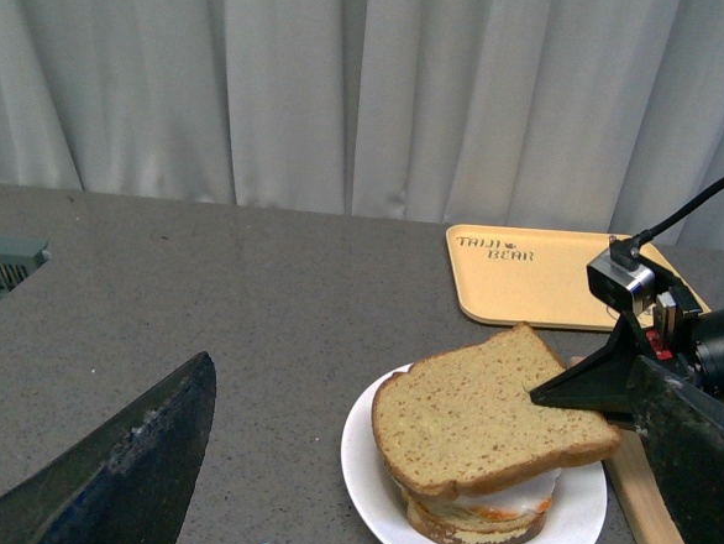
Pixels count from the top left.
depth to the point at (x=159, y=214) - 75.8 cm
camera-to-point at (x=556, y=514) distance - 33.5 cm
range delta the point at (x=386, y=245) minus the point at (x=404, y=329) - 16.4 cm
lens-to-point at (x=573, y=151) distance - 68.6 cm
distance between the point at (x=404, y=329) and the point at (x=159, y=214) - 44.1 cm
nearer the camera, the point at (x=379, y=124) or the point at (x=248, y=529) - the point at (x=248, y=529)
